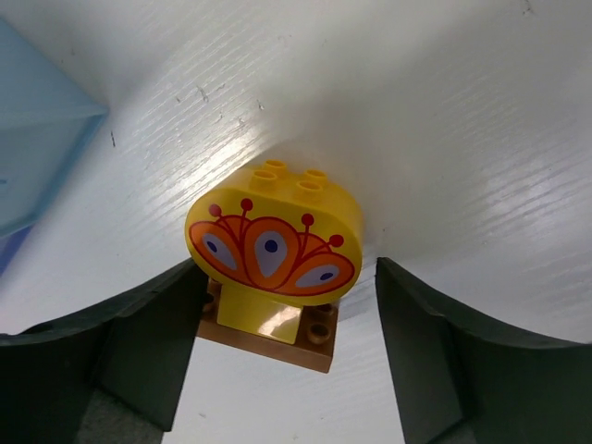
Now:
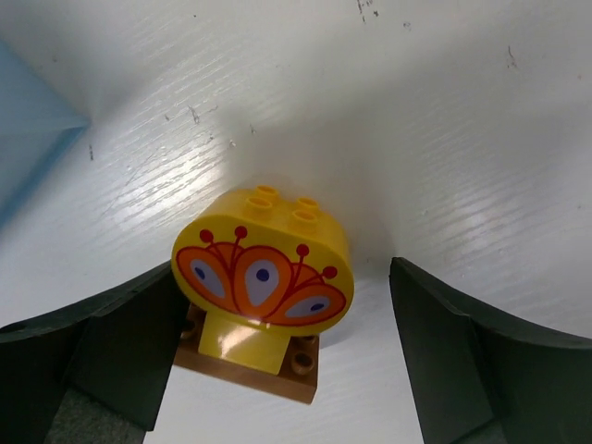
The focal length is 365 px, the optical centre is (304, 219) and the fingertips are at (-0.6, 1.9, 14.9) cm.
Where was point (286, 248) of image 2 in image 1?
[292, 218]
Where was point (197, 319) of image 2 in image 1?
[215, 292]
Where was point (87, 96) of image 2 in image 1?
[104, 85]
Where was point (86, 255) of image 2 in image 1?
[117, 237]
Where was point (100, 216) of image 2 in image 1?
[126, 199]
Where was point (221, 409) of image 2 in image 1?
[249, 377]
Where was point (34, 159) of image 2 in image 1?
[63, 148]
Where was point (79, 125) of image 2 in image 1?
[98, 113]
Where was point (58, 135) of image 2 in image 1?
[83, 124]
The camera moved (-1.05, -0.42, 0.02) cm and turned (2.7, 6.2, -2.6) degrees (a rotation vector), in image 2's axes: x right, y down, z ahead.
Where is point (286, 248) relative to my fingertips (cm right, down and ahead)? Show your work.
Match in image 1: (292, 218)
Lens distortion: small
Corrected for the turn = (292, 218) rotated by (-2.7, -6.2, 2.6) degrees = (252, 234)
Shift in x = 252 − 286 = -34 px
Pixels from centre = 252 − 304 = -52 px
Depth = (focal length × move right − pixels from centre × move ahead) / shift = (365 × (-1.05) − (-52) × 0.02) / (-34) = (-383.25 − (-1.04)) / (-34) = -382.21 / (-34) = 11.2 cm
Right of the camera = (x − centre x) × depth / focal length = (286 − 304) × 11.2 / 365 = -0.6 cm
Down from the camera = (y − centre y) × depth / focal length = (248 − 219) × 11.2 / 365 = 0.9 cm
From the fingertips = (right, down, depth) − fingertips = (-0.6, 0.9, 11.2) − (-0.6, 1.9, 14.9) = (0.0, -1.0, -3.7) cm
Between the fingers? no
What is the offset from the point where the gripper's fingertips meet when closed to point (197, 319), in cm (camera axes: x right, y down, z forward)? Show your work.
Match in image 1: (215, 292)
Lens distortion: small
Corrected for the turn = (215, 292) rotated by (-2.7, -6.2, 2.6) degrees = (167, 308)
Shift in x = 167 − 197 = -30 px
Pixels from centre = 167 − 304 = -137 px
Depth = (focal length × move right − pixels from centre × move ahead) / shift = (365 × (-1.05) − (-137) × 0.02) / (-30) = (-383.25 − (-2.74)) / (-30) = -380.51 / (-30) = 12.7 cm
Right of the camera = (x − centre x) × depth / focal length = (197 − 304) × 12.7 / 365 = -3.7 cm
Down from the camera = (y − centre y) × depth / focal length = (319 − 219) × 12.7 / 365 = 3.5 cm
From the fingertips = (right, down, depth) − fingertips = (-3.7, 3.5, 12.7) − (-0.6, 1.9, 14.9) = (-3.1, 1.6, -2.2) cm
Between the fingers? maybe
